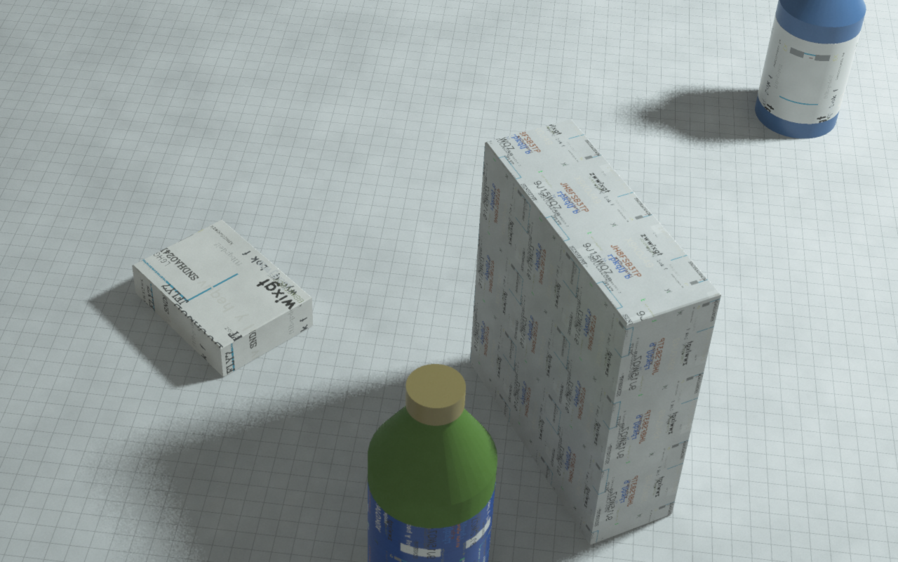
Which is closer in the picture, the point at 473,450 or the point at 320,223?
the point at 473,450

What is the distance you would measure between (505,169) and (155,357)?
0.951 feet

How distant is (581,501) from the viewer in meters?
0.894

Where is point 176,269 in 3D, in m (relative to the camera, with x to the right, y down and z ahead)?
(-0.185, -0.008, 1.023)

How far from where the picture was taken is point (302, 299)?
3.300 ft

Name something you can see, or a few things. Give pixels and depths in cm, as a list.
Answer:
- bottle (431, 476): 76.1 cm

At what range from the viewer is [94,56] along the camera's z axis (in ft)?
4.083

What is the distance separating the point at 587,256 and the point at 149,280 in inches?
13.55

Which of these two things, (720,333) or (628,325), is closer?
(628,325)

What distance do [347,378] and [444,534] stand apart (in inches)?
9.13

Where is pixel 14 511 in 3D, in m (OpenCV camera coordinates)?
(-0.261, 0.138, 0.905)

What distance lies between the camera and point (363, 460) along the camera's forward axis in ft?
3.095

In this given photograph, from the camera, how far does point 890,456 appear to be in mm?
962

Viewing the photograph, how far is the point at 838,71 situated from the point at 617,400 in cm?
46.3

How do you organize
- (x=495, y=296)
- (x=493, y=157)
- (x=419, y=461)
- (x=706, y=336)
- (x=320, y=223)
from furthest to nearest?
(x=320, y=223), (x=495, y=296), (x=493, y=157), (x=706, y=336), (x=419, y=461)

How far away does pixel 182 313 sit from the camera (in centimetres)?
99.4

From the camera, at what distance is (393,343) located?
1.018m

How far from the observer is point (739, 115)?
3.998 ft
